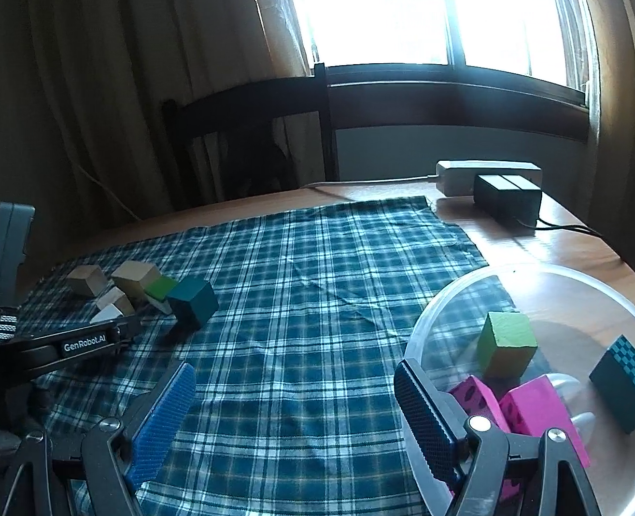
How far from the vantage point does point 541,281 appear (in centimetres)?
18.6

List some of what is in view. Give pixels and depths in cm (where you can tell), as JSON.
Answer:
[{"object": "dark checkered block", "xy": [627, 388]}, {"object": "white power strip", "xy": [458, 180], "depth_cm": 36.6}, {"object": "clear round bowl", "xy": [633, 497]}, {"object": "black adapter", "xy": [507, 196], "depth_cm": 30.8}, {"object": "green cube", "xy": [504, 340], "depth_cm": 14.1}]

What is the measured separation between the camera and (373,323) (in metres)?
0.210

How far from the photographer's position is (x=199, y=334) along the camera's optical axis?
0.221 metres

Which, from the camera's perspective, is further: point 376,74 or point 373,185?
point 376,74

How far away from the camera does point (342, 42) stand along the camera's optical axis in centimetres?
66.6

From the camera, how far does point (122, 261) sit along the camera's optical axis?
361 mm

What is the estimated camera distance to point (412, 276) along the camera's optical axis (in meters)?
0.251

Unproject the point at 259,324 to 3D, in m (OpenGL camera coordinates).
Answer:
(-0.045, -0.051, -0.225)

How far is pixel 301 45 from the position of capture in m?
0.563

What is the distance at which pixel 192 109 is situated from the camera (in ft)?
1.997

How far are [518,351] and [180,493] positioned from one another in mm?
207

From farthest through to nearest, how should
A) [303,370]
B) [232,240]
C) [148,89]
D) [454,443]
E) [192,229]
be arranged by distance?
[148,89]
[192,229]
[232,240]
[303,370]
[454,443]

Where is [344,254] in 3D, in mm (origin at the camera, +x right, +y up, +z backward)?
(26, 4, -292)

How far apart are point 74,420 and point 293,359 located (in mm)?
187

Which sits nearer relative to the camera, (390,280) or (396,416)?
(396,416)

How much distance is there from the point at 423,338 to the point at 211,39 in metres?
0.714

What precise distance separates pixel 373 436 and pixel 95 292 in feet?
1.142
